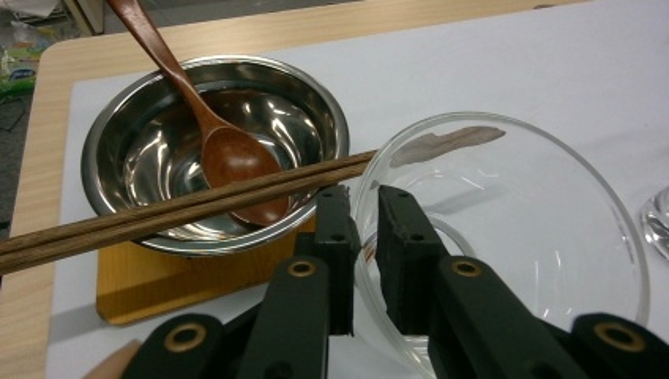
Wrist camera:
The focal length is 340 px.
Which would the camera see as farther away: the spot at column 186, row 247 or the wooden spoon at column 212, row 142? The wooden spoon at column 212, row 142.
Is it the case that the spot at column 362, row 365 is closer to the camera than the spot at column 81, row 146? Yes.
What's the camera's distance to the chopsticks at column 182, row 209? 5.8in.
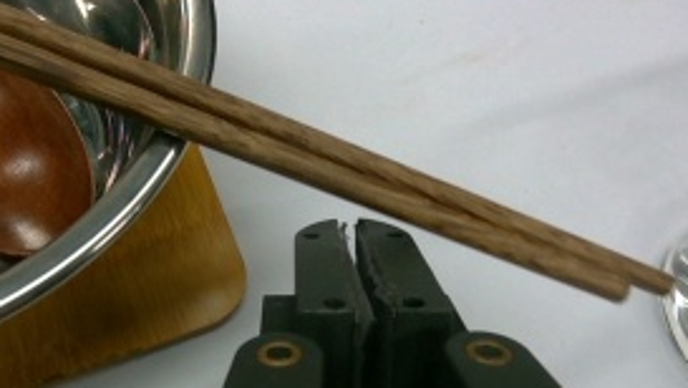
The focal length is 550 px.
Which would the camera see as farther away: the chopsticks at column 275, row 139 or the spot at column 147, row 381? The spot at column 147, row 381.
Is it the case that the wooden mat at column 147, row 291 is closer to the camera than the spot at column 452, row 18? Yes.
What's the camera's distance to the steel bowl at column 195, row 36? 4.5in.
